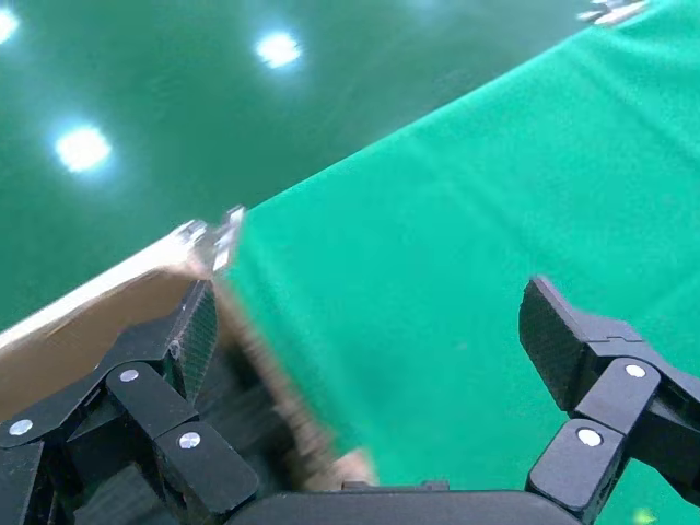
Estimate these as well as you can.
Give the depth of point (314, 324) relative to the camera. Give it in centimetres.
52.2 centimetres
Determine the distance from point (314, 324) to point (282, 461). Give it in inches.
5.7 inches
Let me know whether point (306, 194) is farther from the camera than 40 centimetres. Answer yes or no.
Yes
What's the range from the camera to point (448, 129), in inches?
24.3 inches
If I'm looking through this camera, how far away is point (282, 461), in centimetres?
47.4 centimetres
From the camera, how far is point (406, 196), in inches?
22.9 inches
